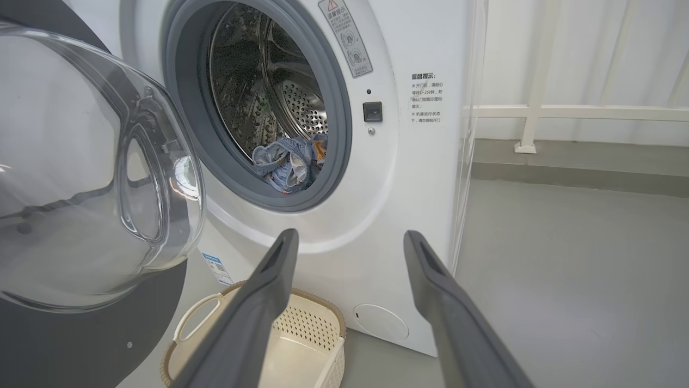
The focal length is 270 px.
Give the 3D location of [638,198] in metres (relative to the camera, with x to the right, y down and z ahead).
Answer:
(0.974, 0.012, 0.840)

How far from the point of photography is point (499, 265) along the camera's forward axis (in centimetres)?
68.4

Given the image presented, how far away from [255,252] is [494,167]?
0.933 meters

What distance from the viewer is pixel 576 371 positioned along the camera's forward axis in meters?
0.437

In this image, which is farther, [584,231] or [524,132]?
[524,132]

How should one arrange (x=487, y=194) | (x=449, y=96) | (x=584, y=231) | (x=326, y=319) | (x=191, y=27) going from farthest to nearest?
(x=487, y=194)
(x=584, y=231)
(x=326, y=319)
(x=191, y=27)
(x=449, y=96)

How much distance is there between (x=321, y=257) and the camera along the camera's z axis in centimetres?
46.3

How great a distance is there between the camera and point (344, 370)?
1.526 feet

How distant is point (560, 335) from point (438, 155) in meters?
0.512

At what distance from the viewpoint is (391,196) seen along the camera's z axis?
0.342 metres

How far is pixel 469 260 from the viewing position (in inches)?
27.97

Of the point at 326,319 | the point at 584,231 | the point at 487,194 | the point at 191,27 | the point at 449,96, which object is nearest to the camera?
the point at 449,96

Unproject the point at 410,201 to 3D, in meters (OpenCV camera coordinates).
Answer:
(0.083, 0.010, 0.334)

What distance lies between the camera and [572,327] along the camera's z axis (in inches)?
20.13

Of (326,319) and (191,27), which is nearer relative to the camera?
(191,27)

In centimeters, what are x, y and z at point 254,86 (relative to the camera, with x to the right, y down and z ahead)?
(-24.4, -29.1, 74.8)

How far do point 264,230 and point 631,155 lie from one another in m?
1.277

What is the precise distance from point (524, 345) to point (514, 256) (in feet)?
0.871

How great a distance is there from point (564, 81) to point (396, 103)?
1.038 metres

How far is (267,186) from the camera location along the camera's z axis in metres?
0.529

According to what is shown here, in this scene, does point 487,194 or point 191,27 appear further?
point 487,194

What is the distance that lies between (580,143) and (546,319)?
87.9 centimetres

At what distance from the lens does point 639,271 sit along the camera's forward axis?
1.973 feet
